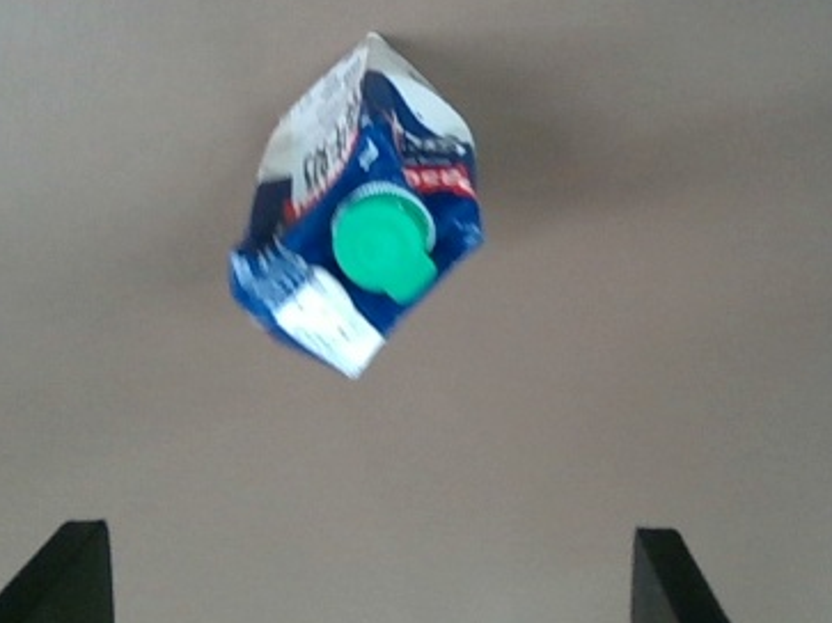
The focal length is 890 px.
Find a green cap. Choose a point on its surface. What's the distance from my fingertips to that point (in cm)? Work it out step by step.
Where the fingertips would meet: at (380, 550), depth: about 16.4 cm
Green cap: at (379, 225), depth: about 29.0 cm
Ahead = object depth - fingertip depth = 29.0 - 16.4 = 12.6 cm
Right of the fingertips: about -0.9 cm
Down from the fingertips: about -6.1 cm
Total distance = sqrt(ahead^2 + right^2 + down^2) = sqrt(12.6^2 + (-0.9)^2 + (-6.1)^2) = 14.0 cm
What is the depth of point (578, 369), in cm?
52.4
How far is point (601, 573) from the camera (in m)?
0.573
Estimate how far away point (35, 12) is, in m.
0.452
